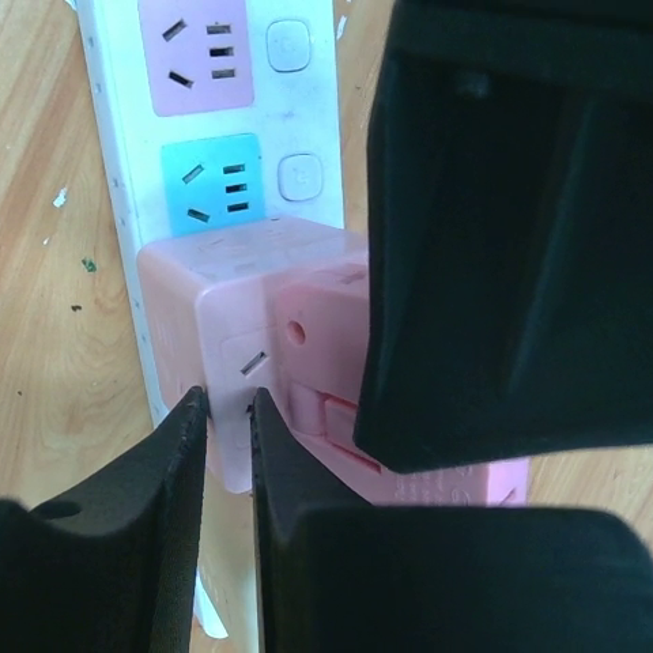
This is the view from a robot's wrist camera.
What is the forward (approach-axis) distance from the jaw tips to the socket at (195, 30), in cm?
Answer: 9.6 cm.
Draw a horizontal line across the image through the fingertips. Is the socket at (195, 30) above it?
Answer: Yes.
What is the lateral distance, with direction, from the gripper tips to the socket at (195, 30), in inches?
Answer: 0.4 in to the left.
